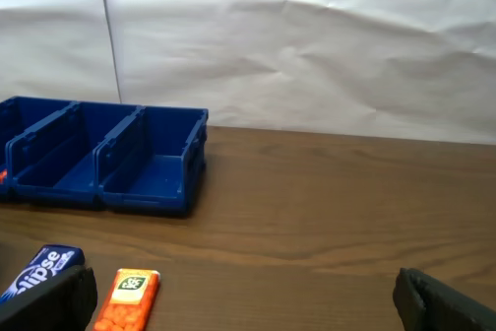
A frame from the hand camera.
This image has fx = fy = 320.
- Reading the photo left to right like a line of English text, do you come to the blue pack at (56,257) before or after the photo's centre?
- before
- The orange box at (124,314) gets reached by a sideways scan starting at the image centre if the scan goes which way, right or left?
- left
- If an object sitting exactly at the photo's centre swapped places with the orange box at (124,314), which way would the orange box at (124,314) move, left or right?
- right
